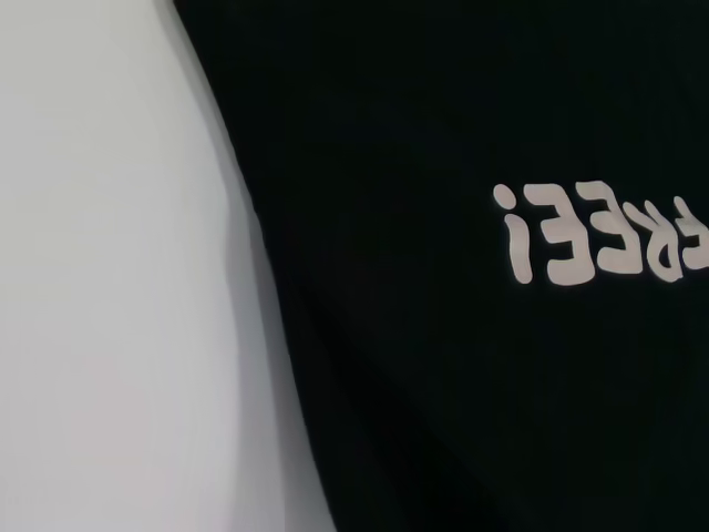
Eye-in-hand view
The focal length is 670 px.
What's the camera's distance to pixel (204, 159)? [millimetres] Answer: 246 mm
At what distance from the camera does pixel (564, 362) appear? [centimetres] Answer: 30.5 cm
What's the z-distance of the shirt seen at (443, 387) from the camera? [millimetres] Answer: 260 mm
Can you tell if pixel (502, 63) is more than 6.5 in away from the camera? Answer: yes
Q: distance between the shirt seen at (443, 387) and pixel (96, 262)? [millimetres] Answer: 133 mm
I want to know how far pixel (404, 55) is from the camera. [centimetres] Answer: 32.2 cm
